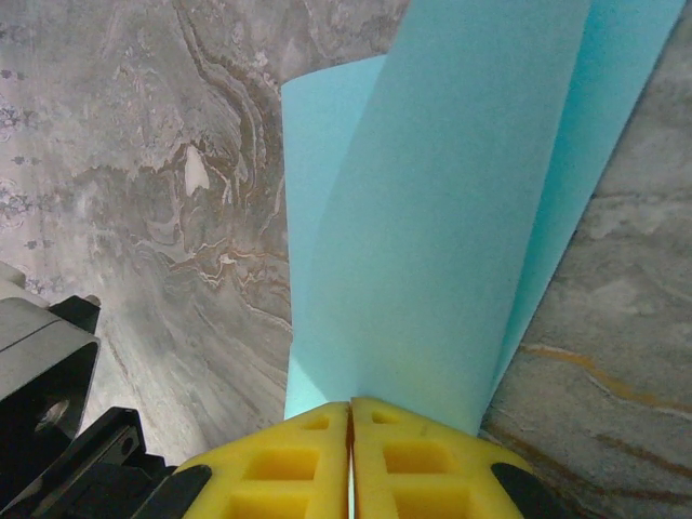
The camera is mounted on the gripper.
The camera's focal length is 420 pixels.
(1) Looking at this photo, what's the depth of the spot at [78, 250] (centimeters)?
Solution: 36.1
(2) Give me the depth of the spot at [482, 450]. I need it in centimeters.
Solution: 6.7
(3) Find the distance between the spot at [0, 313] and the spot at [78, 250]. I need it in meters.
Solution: 0.311
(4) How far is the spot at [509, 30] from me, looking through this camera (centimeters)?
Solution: 6.2
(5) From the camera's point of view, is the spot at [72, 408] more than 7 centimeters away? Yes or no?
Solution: Yes
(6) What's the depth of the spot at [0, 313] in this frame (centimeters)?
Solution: 9.3
